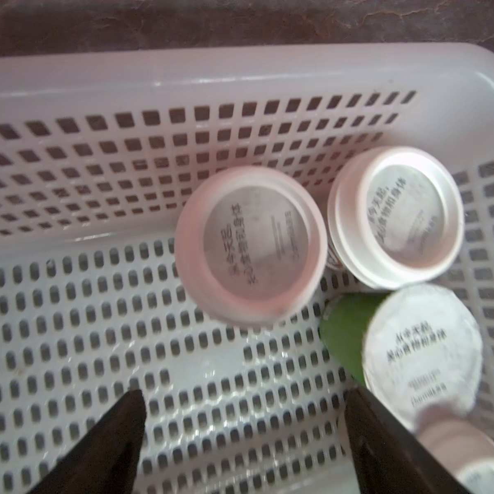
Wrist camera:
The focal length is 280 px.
If the robot kept only the right half of the image, would the part of the basket @ (31,167) still be visible?
A: no B: yes
-> A
Would the right arm have the shorter reach to the basket @ (31,167), if arms stood at the photo's left and right edges?
A: no B: yes
-> A
